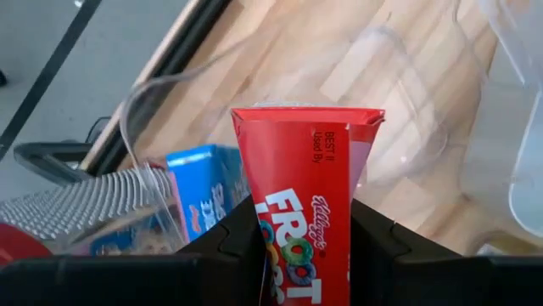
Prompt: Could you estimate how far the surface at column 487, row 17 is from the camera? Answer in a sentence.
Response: The range from the camera to the surface at column 487, row 17 is 25.7 cm.

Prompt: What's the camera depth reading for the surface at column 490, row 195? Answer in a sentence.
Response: The camera sees the surface at column 490, row 195 at a depth of 20.8 cm.

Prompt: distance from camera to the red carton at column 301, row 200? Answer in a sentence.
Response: The z-distance from the camera to the red carton at column 301, row 200 is 6.8 cm.

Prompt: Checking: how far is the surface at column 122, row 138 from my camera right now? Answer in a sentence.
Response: The surface at column 122, row 138 appears at a camera distance of 29.7 cm.

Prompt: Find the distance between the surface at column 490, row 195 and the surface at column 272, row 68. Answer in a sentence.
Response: The real-world distance between the surface at column 490, row 195 and the surface at column 272, row 68 is approximately 22.2 cm.

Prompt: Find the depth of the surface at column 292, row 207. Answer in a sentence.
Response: From where the picture was taken, the surface at column 292, row 207 is about 6.8 cm away.

